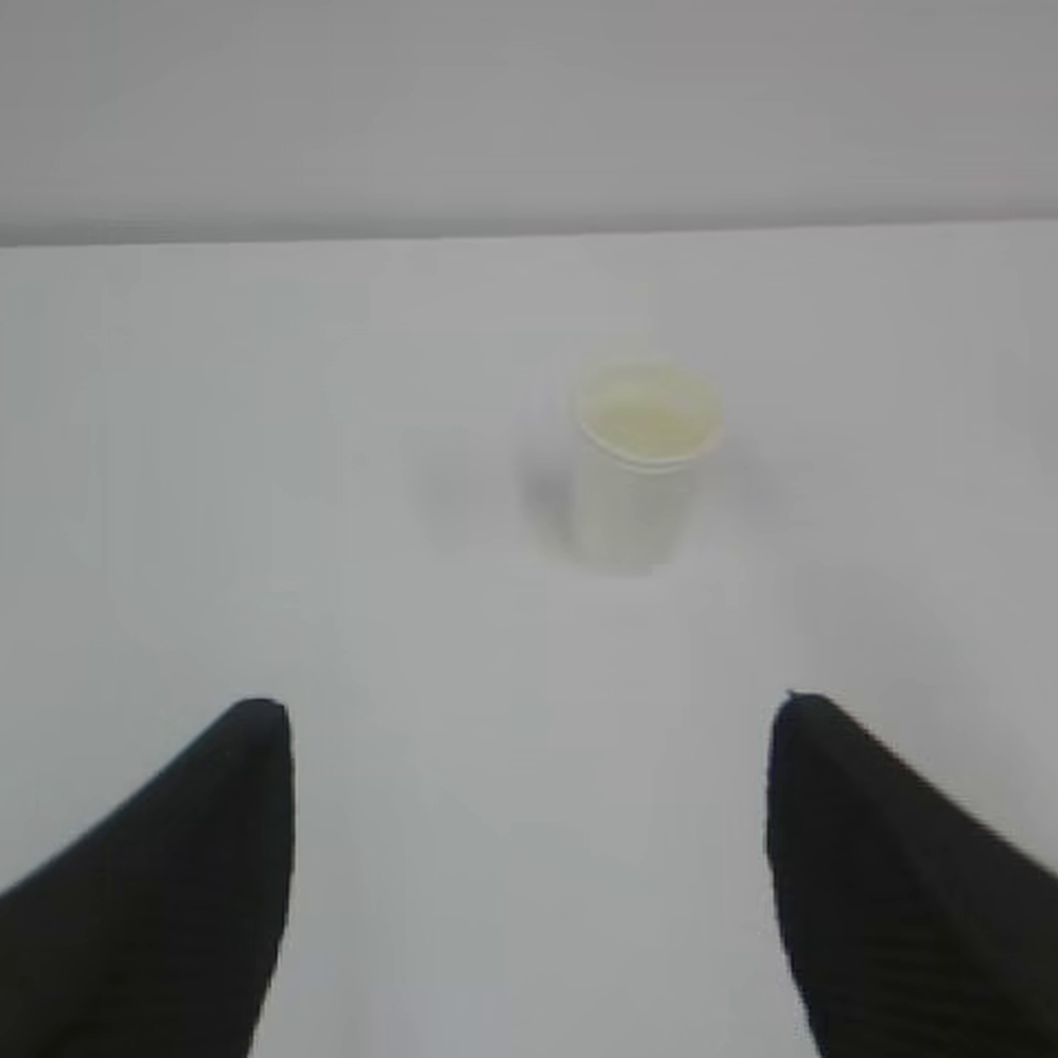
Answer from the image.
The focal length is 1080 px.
Input: longest dimension the cup
Output: 9.9 centimetres
Input: how wide is the cup, more than 12 centimetres? Reply YES or NO.
Output: NO
